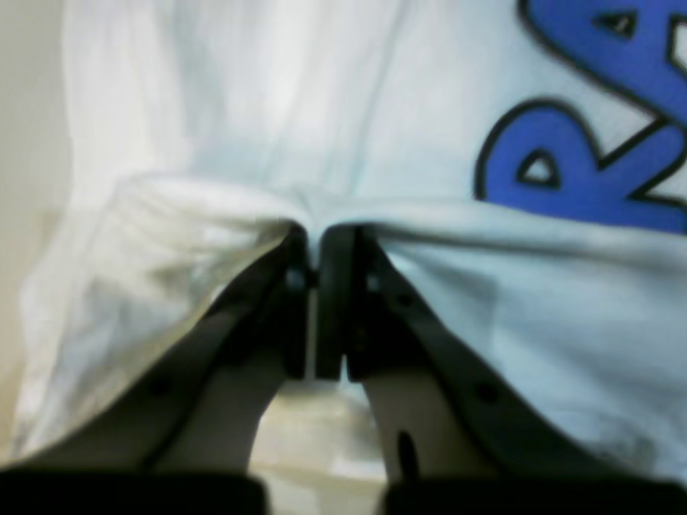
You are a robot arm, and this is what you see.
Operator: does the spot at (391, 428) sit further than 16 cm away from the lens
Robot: No.
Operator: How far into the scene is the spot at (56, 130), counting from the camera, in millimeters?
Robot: The camera is 129 mm from the spot at (56, 130).
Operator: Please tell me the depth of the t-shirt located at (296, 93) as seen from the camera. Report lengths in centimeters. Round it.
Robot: Depth: 12 cm.
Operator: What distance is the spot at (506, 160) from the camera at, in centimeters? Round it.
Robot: Roughly 13 cm from the viewpoint.
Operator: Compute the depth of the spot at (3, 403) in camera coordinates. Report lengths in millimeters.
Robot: I'd say 136 mm.
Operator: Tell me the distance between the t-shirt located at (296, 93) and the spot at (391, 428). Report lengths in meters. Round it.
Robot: I get 0.10 m.
